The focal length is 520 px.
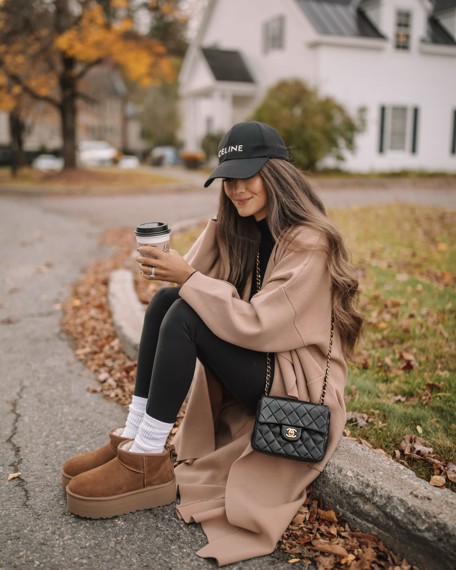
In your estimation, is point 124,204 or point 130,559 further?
point 124,204

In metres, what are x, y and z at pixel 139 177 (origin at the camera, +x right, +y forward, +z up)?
(-3.14, 18.25, 3.81)

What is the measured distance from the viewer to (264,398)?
83.1 inches

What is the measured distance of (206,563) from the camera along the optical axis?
1951 millimetres

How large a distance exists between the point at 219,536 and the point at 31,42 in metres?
17.0

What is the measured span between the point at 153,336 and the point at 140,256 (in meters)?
0.40

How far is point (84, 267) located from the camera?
21.7ft

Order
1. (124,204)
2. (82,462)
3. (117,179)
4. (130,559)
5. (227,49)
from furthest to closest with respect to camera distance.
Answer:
(227,49), (117,179), (124,204), (82,462), (130,559)

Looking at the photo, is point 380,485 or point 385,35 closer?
point 380,485

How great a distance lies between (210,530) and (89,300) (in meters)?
3.43

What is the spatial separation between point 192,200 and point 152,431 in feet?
34.6

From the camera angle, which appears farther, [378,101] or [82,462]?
[378,101]

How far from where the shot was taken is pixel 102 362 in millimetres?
3814

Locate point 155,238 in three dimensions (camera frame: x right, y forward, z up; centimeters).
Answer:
(-30, 214, 19)

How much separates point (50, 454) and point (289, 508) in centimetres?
128

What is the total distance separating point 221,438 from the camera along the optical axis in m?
2.60

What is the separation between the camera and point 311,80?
56.1ft

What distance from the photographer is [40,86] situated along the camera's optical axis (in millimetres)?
16562

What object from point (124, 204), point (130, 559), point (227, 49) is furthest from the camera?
point (227, 49)

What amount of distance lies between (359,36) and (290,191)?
17.4 metres

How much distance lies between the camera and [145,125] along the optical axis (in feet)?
143

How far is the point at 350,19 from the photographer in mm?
17938

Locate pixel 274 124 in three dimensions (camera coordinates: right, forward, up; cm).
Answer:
(137, 1537, 479)
